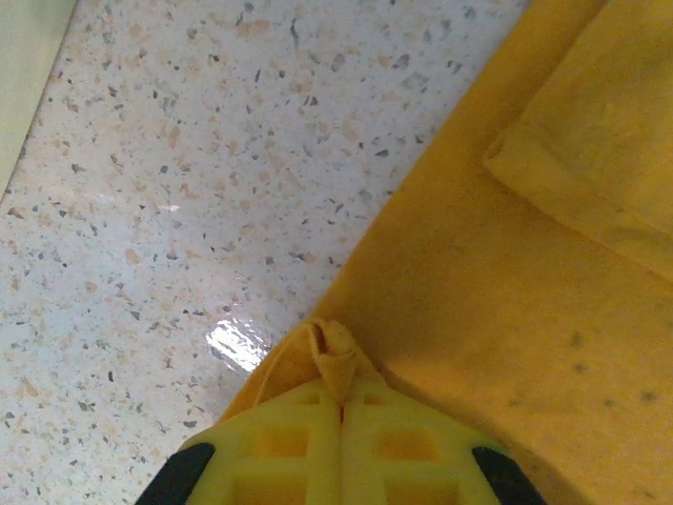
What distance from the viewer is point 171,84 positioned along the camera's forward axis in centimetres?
10.4

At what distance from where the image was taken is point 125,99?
10.7 cm

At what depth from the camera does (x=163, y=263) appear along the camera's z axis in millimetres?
114

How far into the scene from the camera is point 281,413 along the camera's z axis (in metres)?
0.07

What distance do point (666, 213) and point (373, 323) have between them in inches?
2.71

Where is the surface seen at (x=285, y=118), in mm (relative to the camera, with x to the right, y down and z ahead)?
(-12, -33, 100)

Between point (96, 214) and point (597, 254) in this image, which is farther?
point (96, 214)

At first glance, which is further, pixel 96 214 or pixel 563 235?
pixel 96 214

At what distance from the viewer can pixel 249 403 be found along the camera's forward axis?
109 millimetres

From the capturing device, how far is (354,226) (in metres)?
0.10

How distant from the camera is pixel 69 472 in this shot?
5.31 inches

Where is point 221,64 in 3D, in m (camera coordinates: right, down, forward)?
(-0.028, -0.046, 0.100)

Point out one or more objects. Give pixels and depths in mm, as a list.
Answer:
- t-shirt [505, 296]: 97 mm

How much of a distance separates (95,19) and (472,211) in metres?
0.11

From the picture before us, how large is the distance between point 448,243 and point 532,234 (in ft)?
0.06

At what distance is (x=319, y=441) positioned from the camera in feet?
0.21
